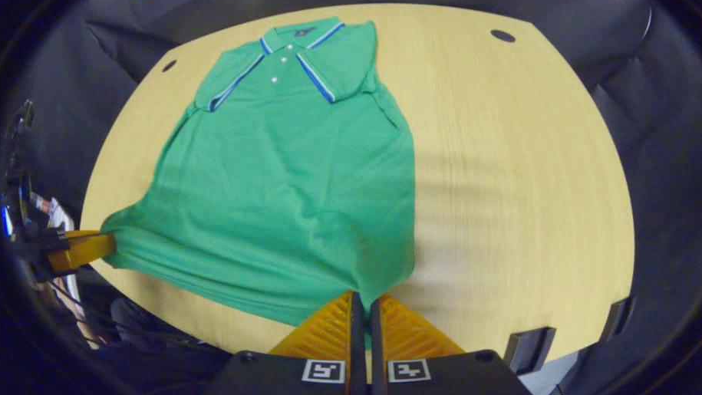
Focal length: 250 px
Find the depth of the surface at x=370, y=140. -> 10 inches.
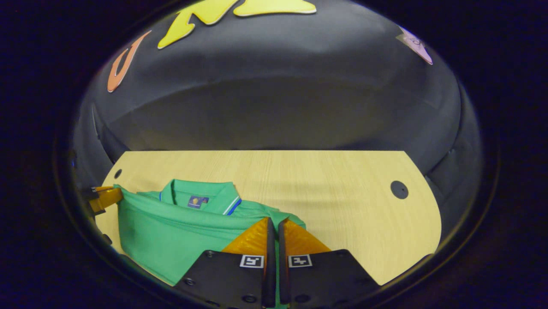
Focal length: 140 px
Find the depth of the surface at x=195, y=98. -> 9 inches.
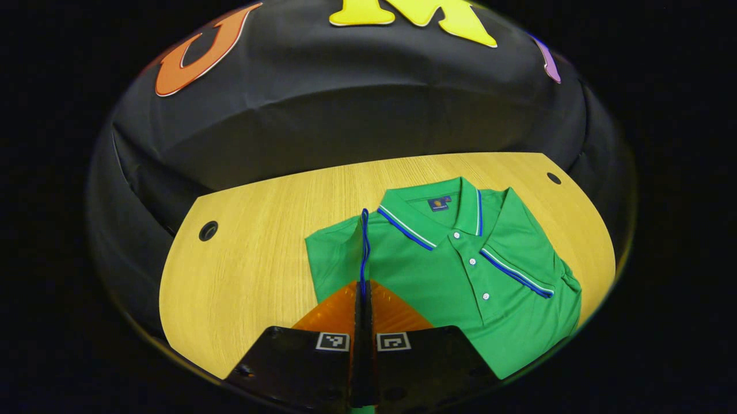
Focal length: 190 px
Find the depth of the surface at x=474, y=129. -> 12 inches.
